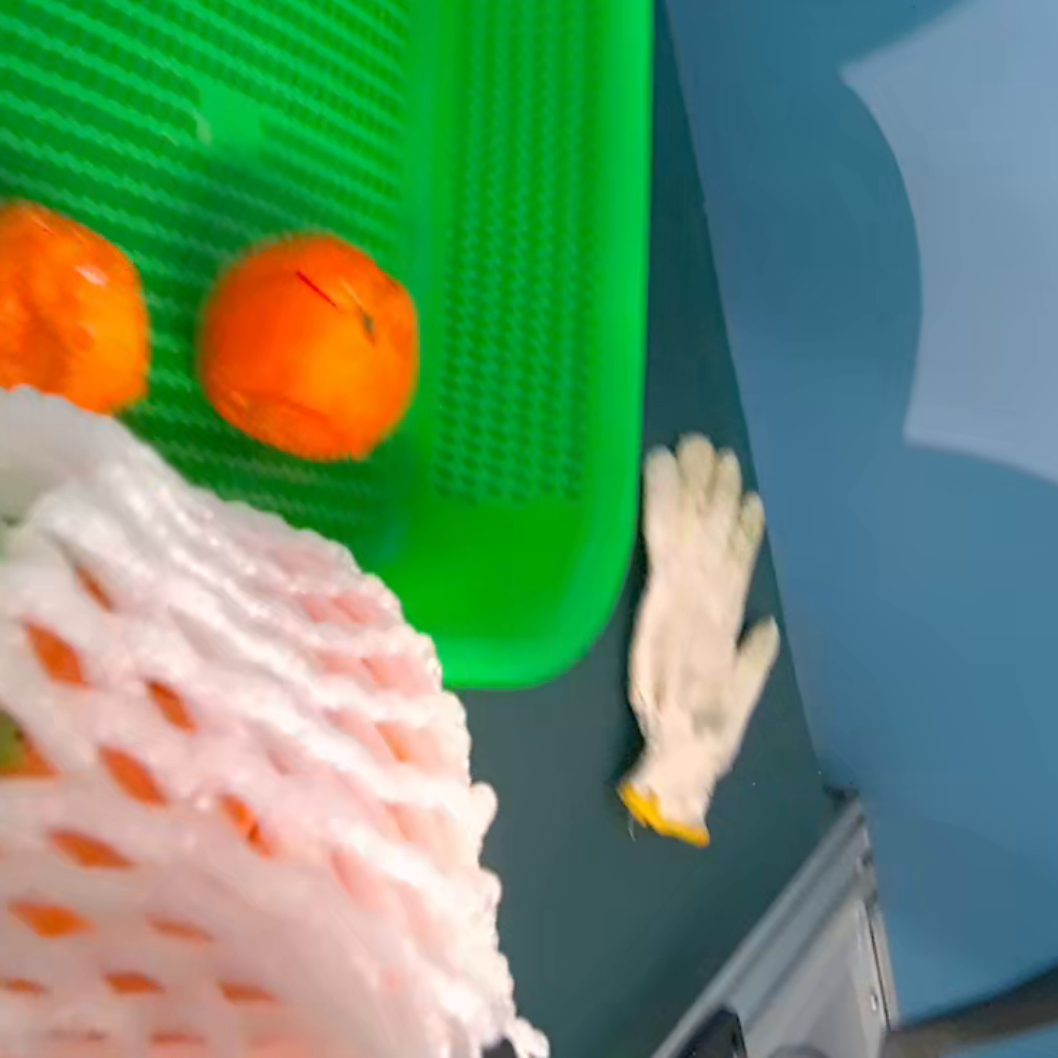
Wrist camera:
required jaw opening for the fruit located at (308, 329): 7.2 centimetres
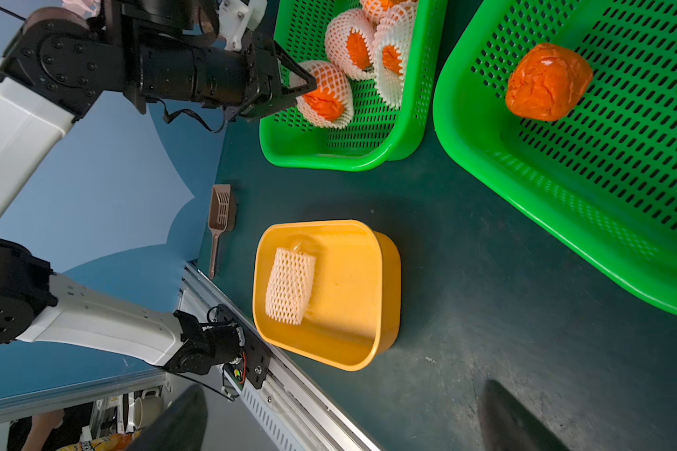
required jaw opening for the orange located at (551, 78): 5.7 centimetres
